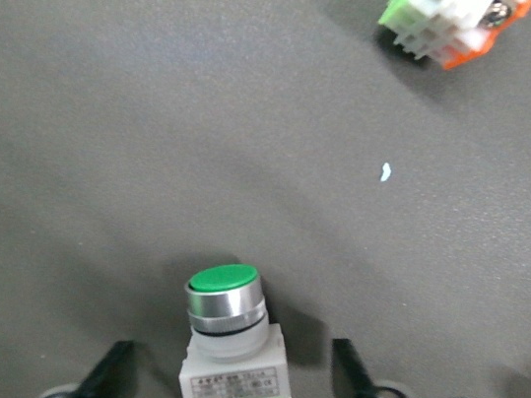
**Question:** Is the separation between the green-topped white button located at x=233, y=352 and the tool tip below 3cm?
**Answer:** No.

